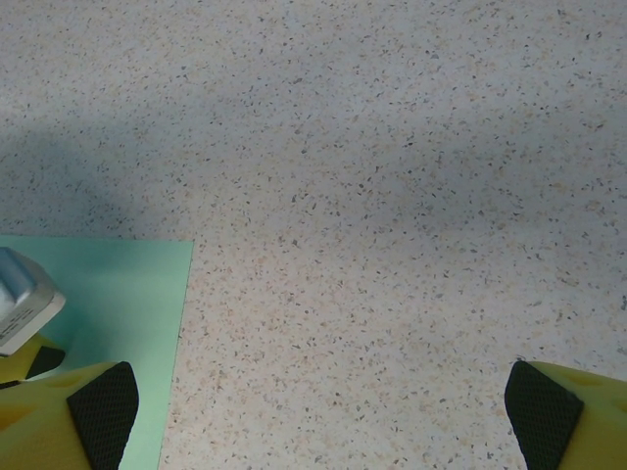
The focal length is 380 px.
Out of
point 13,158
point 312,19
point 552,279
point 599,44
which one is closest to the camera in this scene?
point 552,279

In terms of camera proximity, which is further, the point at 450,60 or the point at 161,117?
the point at 161,117

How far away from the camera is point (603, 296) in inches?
8.19

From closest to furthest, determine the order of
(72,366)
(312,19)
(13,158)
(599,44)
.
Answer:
(599,44)
(72,366)
(312,19)
(13,158)

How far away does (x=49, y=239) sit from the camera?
0.320m

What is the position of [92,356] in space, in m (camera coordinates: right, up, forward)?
(-0.165, -0.087, 0.281)

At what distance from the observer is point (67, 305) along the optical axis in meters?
0.298

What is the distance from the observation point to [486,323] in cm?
22.0

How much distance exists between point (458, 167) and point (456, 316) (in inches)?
3.72

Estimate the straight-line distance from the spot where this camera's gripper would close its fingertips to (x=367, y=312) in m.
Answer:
0.149

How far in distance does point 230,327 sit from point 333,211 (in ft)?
0.345

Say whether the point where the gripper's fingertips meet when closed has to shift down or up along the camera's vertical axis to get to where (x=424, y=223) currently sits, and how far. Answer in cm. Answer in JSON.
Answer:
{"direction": "up", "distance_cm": 4.4}

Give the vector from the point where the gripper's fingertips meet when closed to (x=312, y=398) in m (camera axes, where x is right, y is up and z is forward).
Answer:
(-0.003, -0.063, 0.141)

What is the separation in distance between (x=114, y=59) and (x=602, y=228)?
0.411m

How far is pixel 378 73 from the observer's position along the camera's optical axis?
0.278 metres

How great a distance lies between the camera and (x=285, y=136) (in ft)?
0.936

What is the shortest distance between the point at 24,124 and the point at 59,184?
89mm

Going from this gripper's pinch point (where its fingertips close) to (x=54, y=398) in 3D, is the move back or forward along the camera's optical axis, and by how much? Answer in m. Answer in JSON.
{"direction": "back", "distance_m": 0.021}

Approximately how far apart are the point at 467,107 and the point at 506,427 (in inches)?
7.74

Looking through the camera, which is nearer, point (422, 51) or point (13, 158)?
point (422, 51)

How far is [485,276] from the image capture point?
0.742ft

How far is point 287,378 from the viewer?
0.241 meters

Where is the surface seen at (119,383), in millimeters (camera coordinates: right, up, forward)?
(-45, -33, 87)

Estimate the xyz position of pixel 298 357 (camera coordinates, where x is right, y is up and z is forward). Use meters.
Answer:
(-0.011, -0.075, 0.242)

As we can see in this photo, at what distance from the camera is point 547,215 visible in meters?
0.226

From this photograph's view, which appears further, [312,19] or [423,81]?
[312,19]

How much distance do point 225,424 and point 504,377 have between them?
170mm
